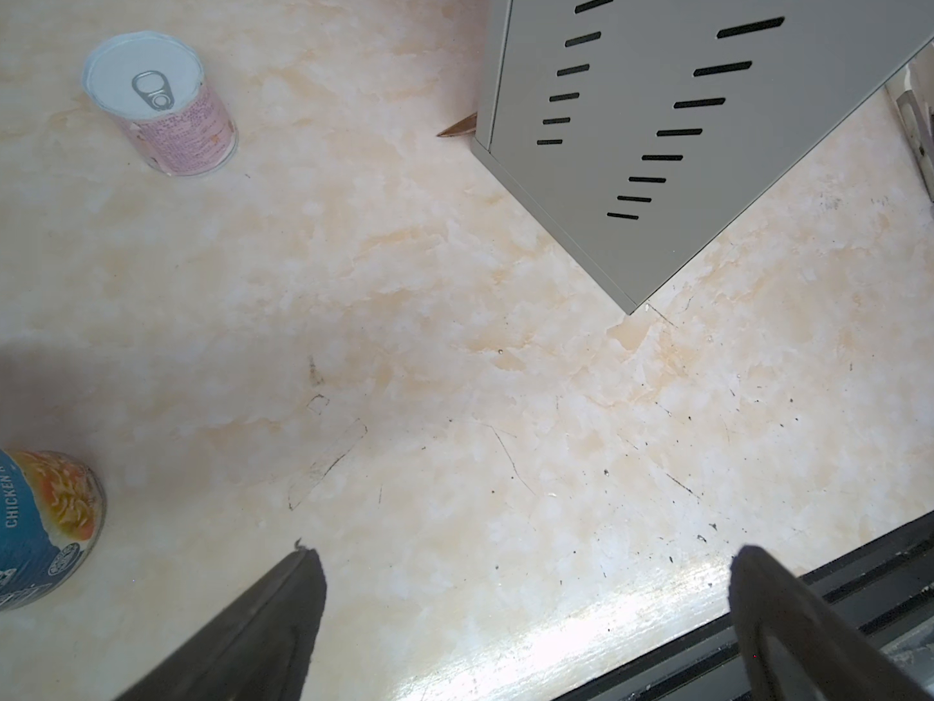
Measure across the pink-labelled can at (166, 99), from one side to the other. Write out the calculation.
True size ≈ 7.1 cm
Edge pixels: (126, 135), (203, 67)
Apparent size = √((203 - 126)² + (135 - 67)²) = 103 px
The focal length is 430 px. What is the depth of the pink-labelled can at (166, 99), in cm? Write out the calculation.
Depth = focal length × true size / apparent size = 430 × 7.1 / 103 = 29.6 cm
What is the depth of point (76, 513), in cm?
25.7
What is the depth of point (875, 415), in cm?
40.9
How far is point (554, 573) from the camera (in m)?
0.317
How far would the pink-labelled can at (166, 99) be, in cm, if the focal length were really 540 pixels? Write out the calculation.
Depth = focal length × true size / apparent size = 540 × 7.1 / 103 = 37.2 cm
